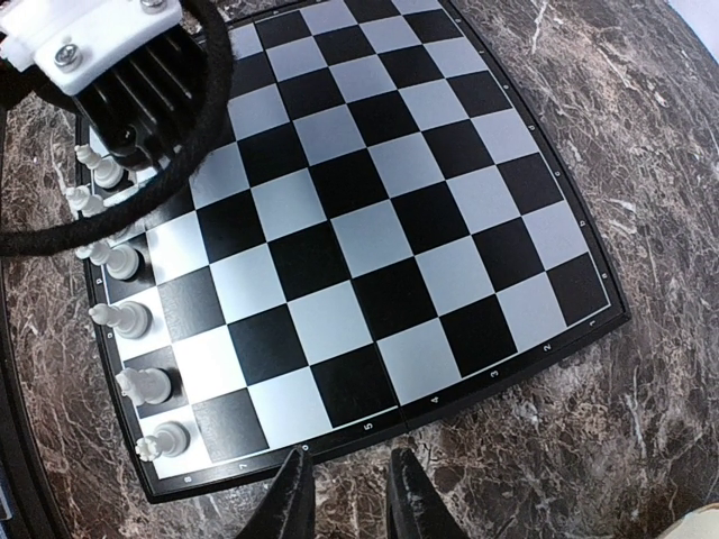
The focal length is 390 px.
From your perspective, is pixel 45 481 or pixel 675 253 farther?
pixel 675 253

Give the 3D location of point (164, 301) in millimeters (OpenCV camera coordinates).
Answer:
(-94, 16, 180)

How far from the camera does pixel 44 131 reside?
22.7 centimetres

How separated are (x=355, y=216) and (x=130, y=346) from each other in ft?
0.441

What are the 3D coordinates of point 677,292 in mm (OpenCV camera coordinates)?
(222, 15, 194)

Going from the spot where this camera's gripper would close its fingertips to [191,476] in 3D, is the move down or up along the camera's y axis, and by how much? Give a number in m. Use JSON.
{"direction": "down", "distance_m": 0.051}

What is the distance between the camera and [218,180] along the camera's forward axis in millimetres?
194

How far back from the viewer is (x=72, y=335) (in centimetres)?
19.3

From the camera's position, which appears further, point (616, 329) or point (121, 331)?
point (616, 329)

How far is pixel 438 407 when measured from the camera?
0.556ft

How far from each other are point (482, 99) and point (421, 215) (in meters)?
0.087

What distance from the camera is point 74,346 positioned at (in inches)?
7.53

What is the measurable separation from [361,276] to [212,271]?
2.89 inches

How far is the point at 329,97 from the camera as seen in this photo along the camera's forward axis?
0.204m

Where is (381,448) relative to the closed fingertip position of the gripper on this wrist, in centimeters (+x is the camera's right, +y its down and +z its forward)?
(1.6, 3.8, 8.7)

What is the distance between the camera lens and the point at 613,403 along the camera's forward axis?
0.595ft

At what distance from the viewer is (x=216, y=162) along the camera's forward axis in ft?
0.644

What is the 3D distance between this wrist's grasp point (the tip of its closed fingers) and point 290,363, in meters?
0.085

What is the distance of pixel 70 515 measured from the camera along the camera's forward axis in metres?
0.167

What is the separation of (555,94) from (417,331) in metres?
0.196

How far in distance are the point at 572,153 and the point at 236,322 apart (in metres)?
0.227

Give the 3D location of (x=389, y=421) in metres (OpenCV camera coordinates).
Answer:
(0.018, 0.070, 0.168)

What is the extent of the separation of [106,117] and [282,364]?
13.2cm

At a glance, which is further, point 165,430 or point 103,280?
point 103,280

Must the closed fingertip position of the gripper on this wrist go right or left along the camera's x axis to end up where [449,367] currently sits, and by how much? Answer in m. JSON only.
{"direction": "right", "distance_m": 0.047}
